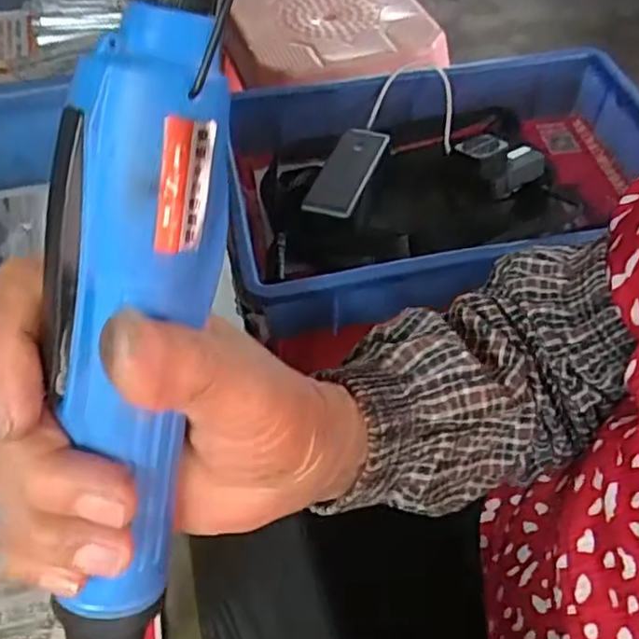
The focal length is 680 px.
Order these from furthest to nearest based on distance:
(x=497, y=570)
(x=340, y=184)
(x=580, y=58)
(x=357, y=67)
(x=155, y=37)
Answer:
(x=357, y=67), (x=580, y=58), (x=340, y=184), (x=497, y=570), (x=155, y=37)

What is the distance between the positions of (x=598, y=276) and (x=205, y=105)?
220 mm

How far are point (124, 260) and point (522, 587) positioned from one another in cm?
31.2

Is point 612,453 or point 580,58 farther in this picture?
point 580,58

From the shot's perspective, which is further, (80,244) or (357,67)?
(357,67)

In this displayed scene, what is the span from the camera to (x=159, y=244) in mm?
160

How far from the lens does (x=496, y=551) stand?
15.98 inches

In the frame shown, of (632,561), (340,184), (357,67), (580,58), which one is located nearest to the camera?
(632,561)

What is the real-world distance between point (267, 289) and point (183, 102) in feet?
1.26

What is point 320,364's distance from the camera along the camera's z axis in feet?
2.11

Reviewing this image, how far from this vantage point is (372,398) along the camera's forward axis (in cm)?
25.0

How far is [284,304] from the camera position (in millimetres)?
537

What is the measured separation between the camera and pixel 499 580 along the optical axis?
391mm

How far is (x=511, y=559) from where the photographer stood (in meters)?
0.39

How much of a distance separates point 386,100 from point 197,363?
0.62 meters

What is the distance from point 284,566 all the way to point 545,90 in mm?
660

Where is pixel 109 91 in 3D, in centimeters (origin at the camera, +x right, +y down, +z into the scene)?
(-4.4, -4.8, 14.6)

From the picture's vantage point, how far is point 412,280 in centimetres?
55.7

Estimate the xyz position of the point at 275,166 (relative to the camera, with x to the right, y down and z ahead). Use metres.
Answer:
(-0.046, -0.163, 0.733)

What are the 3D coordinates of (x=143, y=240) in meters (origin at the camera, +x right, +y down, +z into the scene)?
(-0.040, -0.018, 0.158)

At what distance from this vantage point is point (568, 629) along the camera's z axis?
0.30m

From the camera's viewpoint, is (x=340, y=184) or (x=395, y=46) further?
(x=395, y=46)

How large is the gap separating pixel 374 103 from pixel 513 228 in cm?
22.4
